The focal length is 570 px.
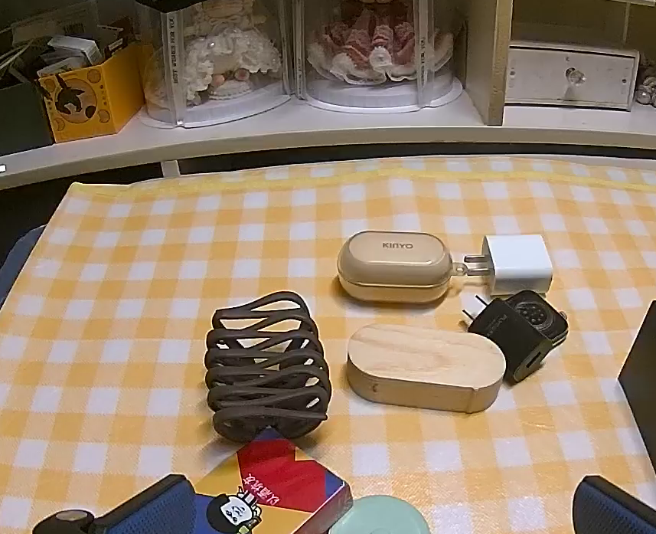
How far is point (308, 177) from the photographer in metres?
0.491

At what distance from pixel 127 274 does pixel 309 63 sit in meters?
0.354

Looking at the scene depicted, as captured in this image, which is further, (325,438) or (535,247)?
(535,247)

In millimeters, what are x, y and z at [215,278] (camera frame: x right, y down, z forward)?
(-81, 7, 407)

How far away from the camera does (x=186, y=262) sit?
41.9cm

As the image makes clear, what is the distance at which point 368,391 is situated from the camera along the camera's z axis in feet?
1.050

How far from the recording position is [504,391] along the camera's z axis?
0.327m

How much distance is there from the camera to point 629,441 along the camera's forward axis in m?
0.293

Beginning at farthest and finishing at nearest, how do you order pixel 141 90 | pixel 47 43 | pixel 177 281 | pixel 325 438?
pixel 141 90, pixel 47 43, pixel 177 281, pixel 325 438

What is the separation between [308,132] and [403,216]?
187 millimetres

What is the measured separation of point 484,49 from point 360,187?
0.223m

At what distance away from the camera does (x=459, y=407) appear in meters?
0.313

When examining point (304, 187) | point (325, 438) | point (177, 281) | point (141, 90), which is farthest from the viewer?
point (141, 90)

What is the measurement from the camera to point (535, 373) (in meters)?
0.337

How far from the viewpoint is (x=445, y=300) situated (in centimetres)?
38.7

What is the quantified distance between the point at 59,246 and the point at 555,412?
0.386m

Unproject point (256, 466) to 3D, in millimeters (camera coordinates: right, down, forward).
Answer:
(-37, 97, 269)

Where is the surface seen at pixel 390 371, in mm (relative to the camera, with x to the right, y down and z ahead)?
(34, 58, 314)

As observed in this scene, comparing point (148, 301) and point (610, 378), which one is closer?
point (610, 378)

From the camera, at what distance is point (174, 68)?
0.587m

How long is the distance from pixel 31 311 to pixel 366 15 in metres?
0.471

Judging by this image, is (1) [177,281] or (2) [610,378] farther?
(1) [177,281]

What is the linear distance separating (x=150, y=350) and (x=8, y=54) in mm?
497
